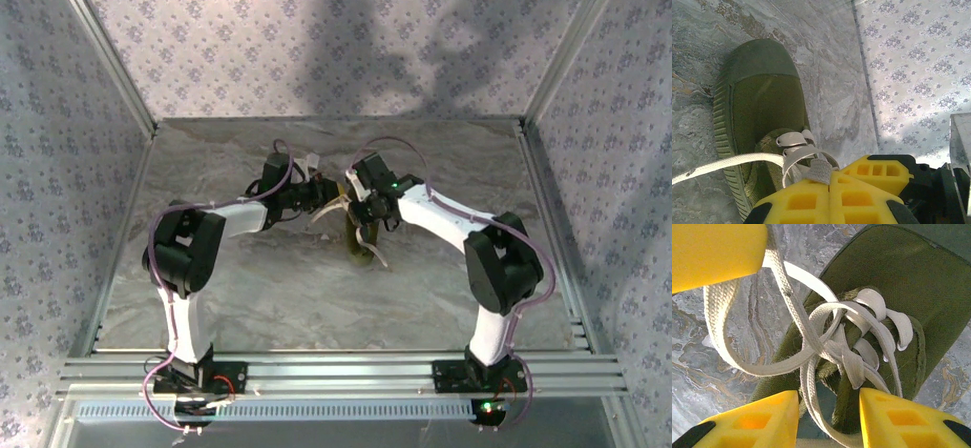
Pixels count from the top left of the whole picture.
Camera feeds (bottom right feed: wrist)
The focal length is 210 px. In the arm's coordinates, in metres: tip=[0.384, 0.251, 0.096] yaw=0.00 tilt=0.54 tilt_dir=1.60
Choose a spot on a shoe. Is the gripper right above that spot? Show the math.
Shoe: pixel (921, 278)
Spot straight below the gripper: (829, 394)
Error right in the picture ≈ 0.059 m
Error up in the picture ≈ 0.064 m
Picture right, in the arm's axes = (cos(yaw), sin(yaw)) = (cos(0.00), sin(0.00)) = (1.000, 0.000)
Picture up, in the arm's axes = (-sin(yaw), cos(yaw)) = (0.000, 1.000)
Move = error right × picture right + error up × picture up = 0.059 × (1.000, 0.000) + 0.064 × (0.000, 1.000) = (0.059, 0.064) m
Target = tip + move = (0.384, 0.251) + (0.059, 0.064) = (0.443, 0.315) m
Distance to move = √(0.059² + 0.064²) = 0.087 m
Lined up (within 0.02 m)? 0.087 ≥ 0.02, so no
